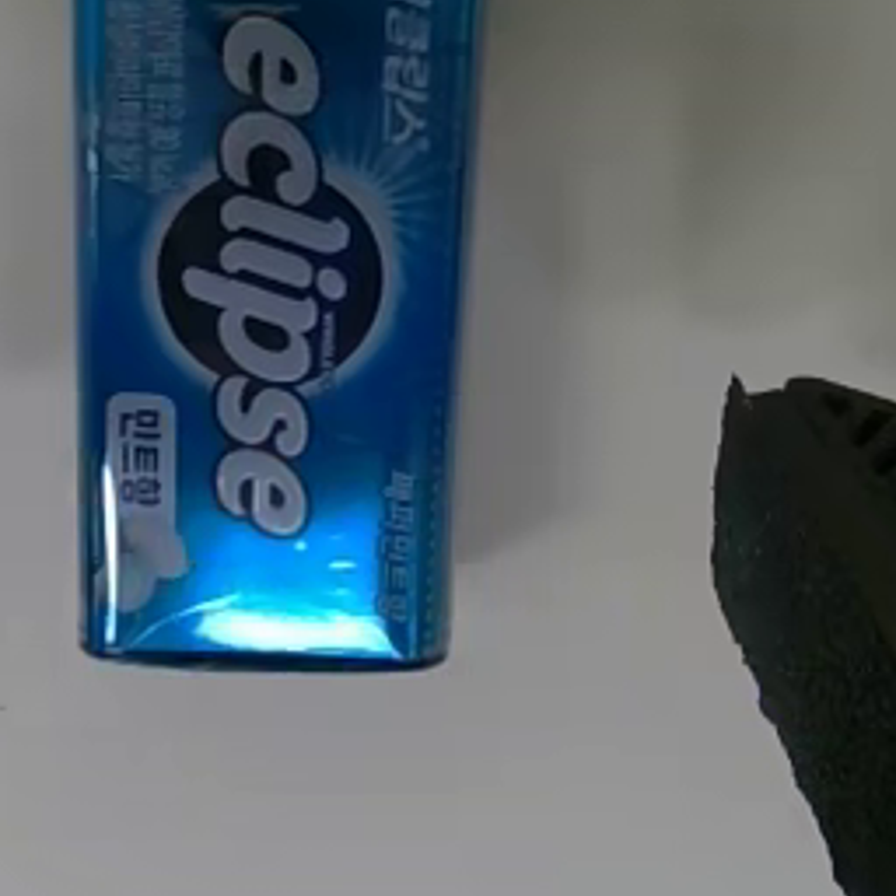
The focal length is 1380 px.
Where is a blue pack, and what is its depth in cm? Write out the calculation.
Position in the image: (278, 40)
Edge pixels: (81, 275), (459, 286)
Size in pixels = √((459 - 81)² + (286 - 275)²) = 378 px
Physical size ≈ 3.6 cm
Depth = focal length × physical size / size in pixels = 1380 × 3.6 / 378 = 13.1 cm
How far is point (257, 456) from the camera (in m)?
0.136
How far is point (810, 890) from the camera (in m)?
0.173
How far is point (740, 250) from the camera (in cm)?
15.1
